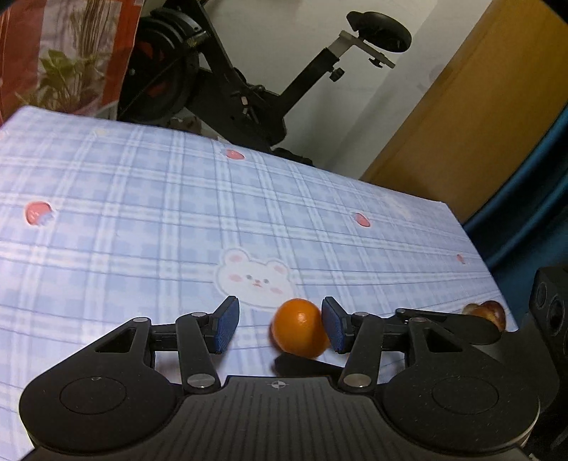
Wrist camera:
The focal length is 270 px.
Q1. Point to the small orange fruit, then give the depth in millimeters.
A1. (299, 327), 154mm

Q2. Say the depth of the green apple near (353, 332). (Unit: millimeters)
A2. I don't see a green apple.

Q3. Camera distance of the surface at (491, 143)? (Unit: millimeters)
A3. 462mm

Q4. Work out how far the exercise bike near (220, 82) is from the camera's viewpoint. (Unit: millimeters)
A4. 767mm

